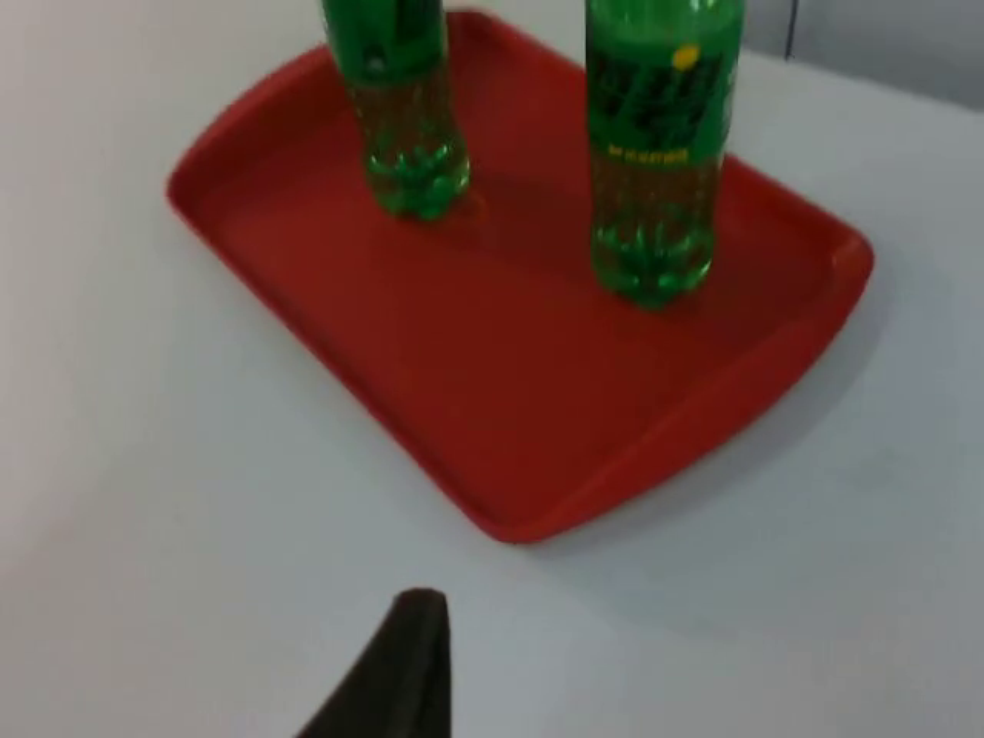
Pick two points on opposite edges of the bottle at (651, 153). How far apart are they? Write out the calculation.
Physical size ≈ 5.9 cm
Edge pixels: (591, 153), (721, 153)
Apparent size = 721 - 591 = 130 px
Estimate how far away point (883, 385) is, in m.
0.458
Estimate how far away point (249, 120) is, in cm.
59.0
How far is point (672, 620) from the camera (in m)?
0.398
